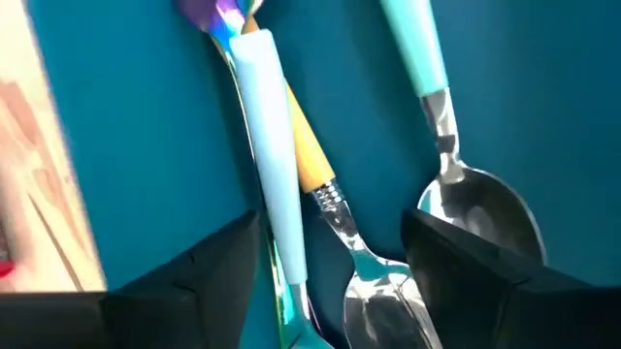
If you index the photo as a matrix with rows counted from the top, does the pale-blue-handled spoon at pixel x=270, y=184 sit in an earlier row than the teal-handled spoon at pixel x=439, y=107? Answer: No
Which side should I shove the teal-handled spoon at pixel x=439, y=107 from, right or left, so it slides out of the frame across the closer side edge? Answer: Left
Suppose another picture is butted against this photo's left edge. Is the teal-handled spoon at pixel x=439, y=107 nearer that shared border than the opposite edge? Answer: No
